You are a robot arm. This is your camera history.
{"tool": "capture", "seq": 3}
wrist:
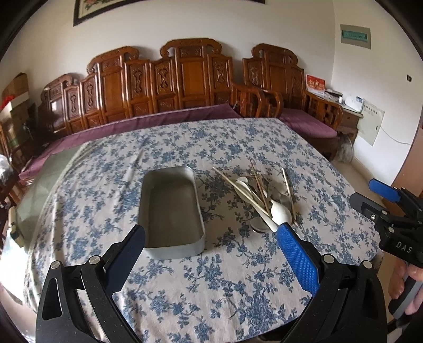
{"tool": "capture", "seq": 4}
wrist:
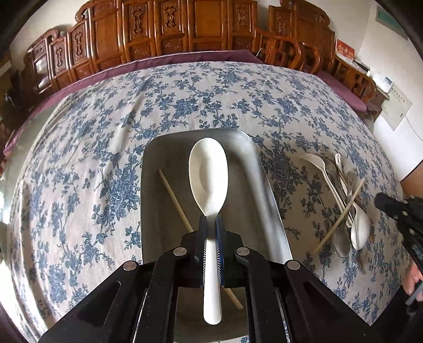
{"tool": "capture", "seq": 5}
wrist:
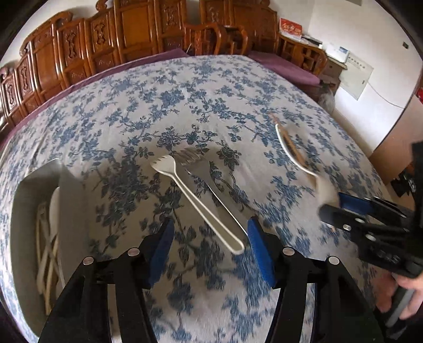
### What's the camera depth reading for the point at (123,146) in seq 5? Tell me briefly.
Approximately 0.210 m.

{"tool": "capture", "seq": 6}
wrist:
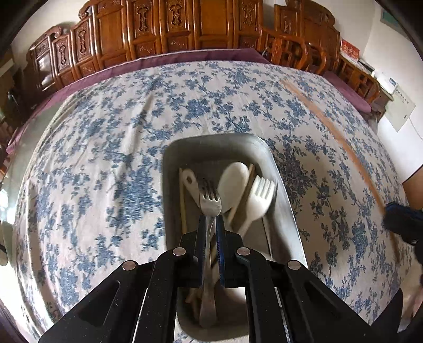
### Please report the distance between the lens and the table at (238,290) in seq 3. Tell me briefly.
Close to 0.228 m.

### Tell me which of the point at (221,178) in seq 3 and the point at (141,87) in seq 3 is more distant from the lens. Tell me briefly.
The point at (141,87) in seq 3 is the farther one.

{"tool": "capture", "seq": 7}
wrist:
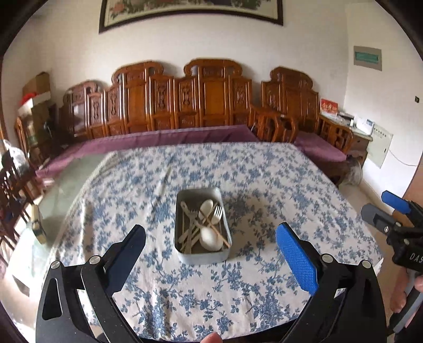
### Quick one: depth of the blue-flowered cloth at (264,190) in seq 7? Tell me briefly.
About 0.545 m from the camera.

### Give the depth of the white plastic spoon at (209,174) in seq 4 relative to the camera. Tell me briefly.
Roughly 0.151 m.

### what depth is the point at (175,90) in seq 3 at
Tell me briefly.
1.188 m.

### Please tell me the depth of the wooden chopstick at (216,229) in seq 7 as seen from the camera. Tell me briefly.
That's 0.373 m.

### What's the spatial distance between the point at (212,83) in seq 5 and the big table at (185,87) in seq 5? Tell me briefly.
My estimate is 0.063 m.

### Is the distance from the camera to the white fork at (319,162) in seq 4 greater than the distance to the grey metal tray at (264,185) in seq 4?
Yep.

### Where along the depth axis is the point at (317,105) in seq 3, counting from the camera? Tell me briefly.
It's roughly 1.208 m from the lens.

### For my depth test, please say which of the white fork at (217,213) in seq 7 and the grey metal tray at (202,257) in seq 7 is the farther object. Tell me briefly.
The white fork is further away.

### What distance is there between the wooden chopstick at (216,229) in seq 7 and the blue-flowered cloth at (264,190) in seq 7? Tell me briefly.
The distance is about 0.259 m.

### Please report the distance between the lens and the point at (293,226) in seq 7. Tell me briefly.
Depth: 0.415 m.

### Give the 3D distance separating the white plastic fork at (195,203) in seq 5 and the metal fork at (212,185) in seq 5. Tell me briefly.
Approximately 0.030 m.

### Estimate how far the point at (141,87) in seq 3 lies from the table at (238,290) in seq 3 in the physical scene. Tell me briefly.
It's about 1.457 m.

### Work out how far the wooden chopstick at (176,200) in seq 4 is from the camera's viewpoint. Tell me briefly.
Looks like 0.190 m.

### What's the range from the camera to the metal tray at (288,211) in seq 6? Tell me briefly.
0.145 m, roughly.

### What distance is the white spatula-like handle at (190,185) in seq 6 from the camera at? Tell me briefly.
Maybe 0.195 m.

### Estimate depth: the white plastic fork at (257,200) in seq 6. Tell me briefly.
The depth is 0.168 m.

